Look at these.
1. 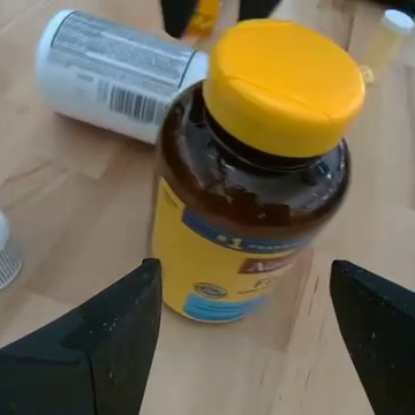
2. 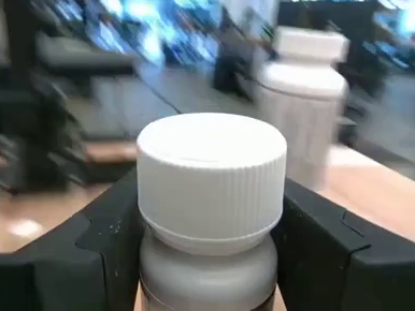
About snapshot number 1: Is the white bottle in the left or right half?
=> Left.
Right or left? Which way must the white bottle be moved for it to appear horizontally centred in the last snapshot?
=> Left.
